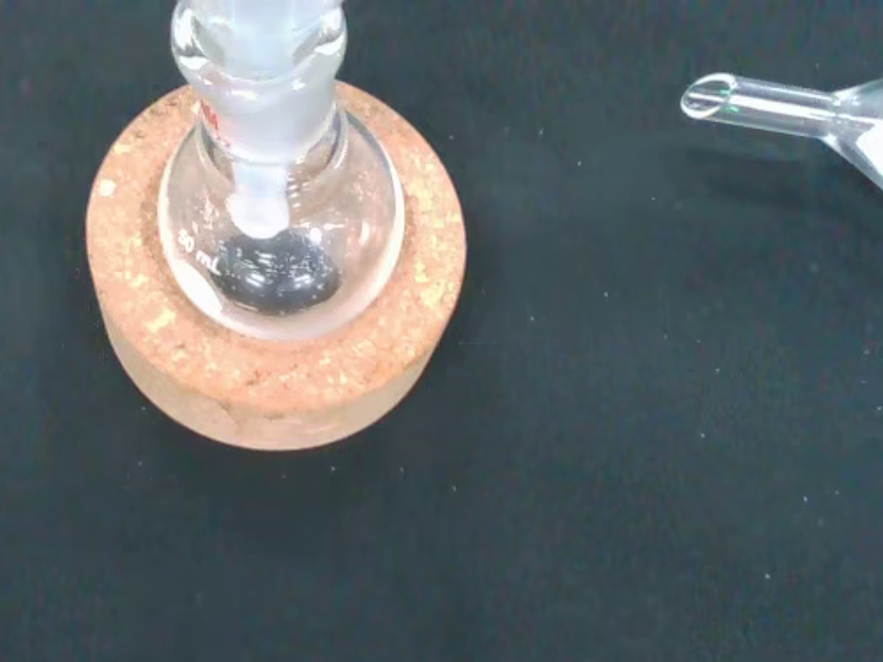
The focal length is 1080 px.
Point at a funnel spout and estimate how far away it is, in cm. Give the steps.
Location: (723, 97)
Edges: (686, 93), (835, 116)
Apparent size = sqrt((835 - 686)**2 + (116 - 93)**2) = 151 px
Actual size ~ 3.7 cm
Depth = focal length * actual size / apparent size = 1080 * 3.7 / 151 = 26.5 cm
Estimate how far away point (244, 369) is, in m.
0.215
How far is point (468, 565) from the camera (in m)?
0.233
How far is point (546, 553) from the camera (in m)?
0.237
